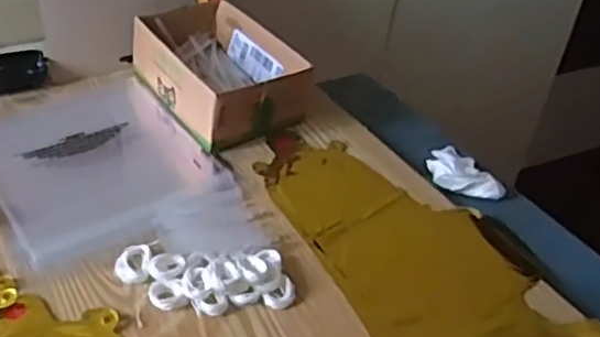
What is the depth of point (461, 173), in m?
0.698
